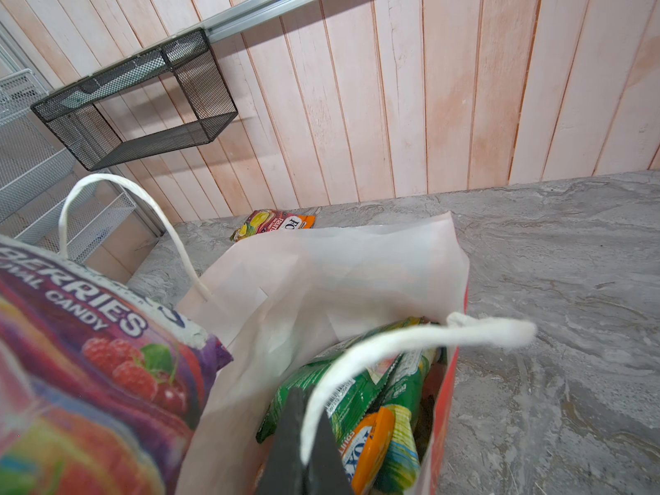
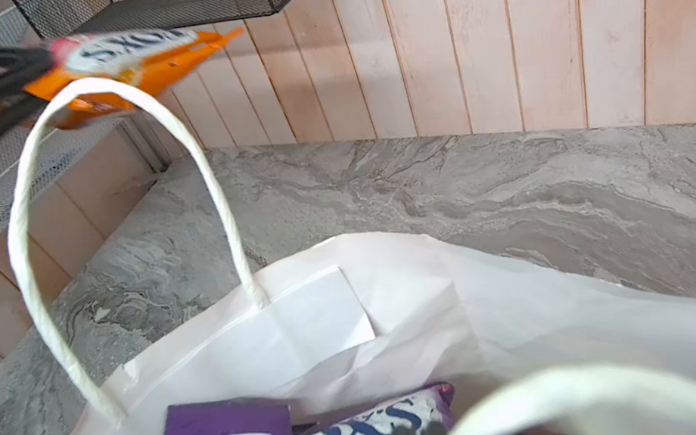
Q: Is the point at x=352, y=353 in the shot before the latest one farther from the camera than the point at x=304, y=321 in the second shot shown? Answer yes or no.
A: no
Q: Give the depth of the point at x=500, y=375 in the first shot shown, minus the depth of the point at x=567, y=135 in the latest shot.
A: -237 millimetres
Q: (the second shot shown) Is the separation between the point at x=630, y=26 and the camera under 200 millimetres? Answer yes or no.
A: no
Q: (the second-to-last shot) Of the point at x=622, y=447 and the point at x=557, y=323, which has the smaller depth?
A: the point at x=622, y=447
